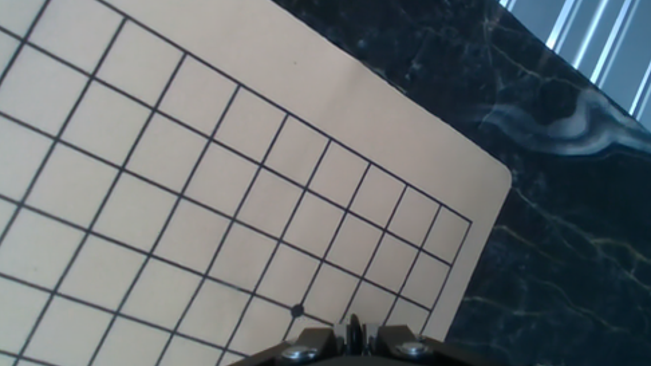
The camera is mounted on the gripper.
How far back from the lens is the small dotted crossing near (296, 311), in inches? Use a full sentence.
The camera sees the small dotted crossing near (296, 311) at a depth of 10.2 inches.
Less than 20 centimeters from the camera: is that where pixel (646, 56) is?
no
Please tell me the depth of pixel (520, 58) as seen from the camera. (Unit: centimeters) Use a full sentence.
From where the picture was taken, pixel (520, 58) is about 29.7 centimeters away.
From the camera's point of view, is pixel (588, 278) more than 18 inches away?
no
